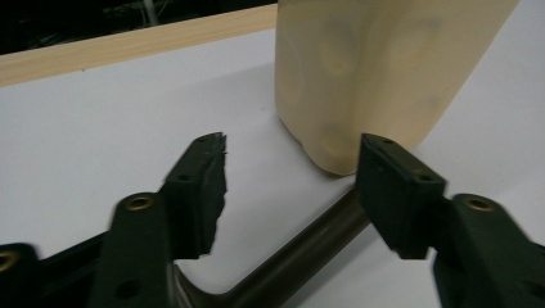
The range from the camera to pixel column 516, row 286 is 0.049 meters.
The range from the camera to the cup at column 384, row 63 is 0.103 meters.
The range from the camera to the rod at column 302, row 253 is 0.124 meters.
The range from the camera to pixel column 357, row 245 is 0.143 meters.
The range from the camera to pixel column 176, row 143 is 0.185 meters.
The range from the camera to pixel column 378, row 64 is 0.104 meters.
